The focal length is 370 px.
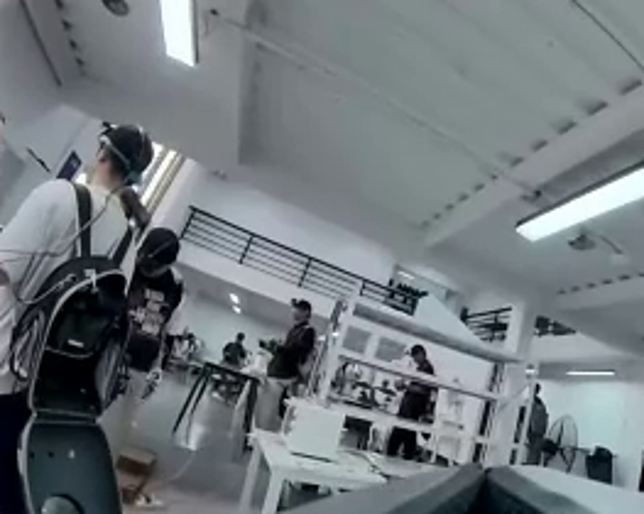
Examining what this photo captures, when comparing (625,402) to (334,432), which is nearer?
(334,432)

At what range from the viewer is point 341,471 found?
179.0 centimetres

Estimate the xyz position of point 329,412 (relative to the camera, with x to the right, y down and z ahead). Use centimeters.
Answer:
(0.2, 83.5, 197.2)

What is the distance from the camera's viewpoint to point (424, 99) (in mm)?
2185

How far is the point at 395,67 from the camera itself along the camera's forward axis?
2.065 meters

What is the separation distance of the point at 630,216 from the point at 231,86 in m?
3.073

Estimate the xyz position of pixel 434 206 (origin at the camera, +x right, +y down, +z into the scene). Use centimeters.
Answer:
(99.8, -47.7, 330.1)

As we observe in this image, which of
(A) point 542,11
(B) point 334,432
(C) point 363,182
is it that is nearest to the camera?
(A) point 542,11

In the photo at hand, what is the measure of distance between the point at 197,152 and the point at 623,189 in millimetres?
3380

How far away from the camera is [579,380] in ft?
14.330

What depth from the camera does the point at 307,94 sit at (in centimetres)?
262.0

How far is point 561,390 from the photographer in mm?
4540

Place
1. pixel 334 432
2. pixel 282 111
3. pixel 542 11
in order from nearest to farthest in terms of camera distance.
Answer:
1. pixel 542 11
2. pixel 334 432
3. pixel 282 111

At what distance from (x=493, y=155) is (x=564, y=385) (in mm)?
4257

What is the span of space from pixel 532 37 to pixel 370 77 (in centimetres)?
101.7

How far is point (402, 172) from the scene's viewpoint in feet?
9.869

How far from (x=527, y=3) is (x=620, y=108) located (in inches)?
28.74

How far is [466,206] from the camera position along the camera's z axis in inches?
115.57

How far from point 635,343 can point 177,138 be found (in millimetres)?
5624

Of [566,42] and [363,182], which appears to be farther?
[363,182]

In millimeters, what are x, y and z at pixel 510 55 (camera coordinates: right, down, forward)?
(870, -1076, 1613)

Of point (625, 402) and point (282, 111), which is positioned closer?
point (282, 111)

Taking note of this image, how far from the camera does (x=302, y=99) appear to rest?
2.697 metres
